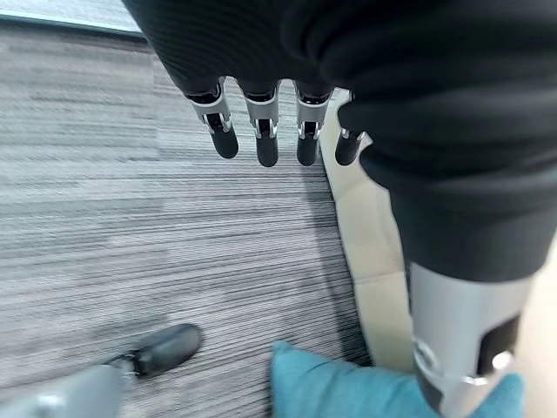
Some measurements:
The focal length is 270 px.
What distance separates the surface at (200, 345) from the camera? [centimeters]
approximately 53.1 centimeters
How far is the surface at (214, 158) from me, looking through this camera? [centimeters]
approximately 67.6 centimeters
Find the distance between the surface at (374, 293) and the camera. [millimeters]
approximately 558 millimeters
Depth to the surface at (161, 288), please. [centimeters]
approximately 54.2 centimeters
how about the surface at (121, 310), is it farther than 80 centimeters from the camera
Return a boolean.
false
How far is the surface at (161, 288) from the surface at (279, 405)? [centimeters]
approximately 30.8 centimeters
